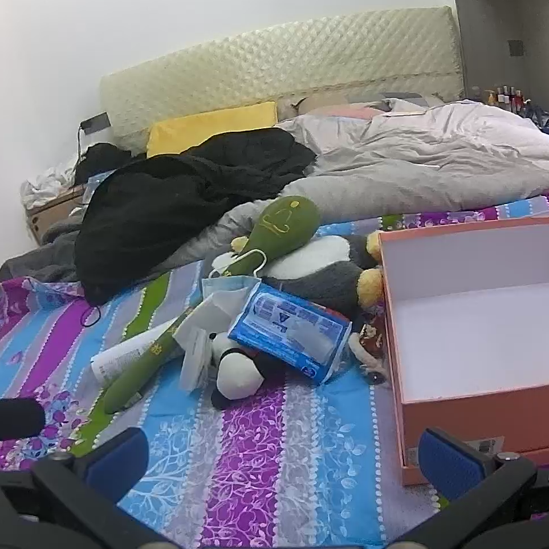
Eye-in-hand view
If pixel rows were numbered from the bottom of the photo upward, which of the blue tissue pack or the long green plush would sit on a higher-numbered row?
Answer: The long green plush
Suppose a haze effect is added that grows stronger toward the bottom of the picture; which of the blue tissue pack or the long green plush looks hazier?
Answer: The blue tissue pack
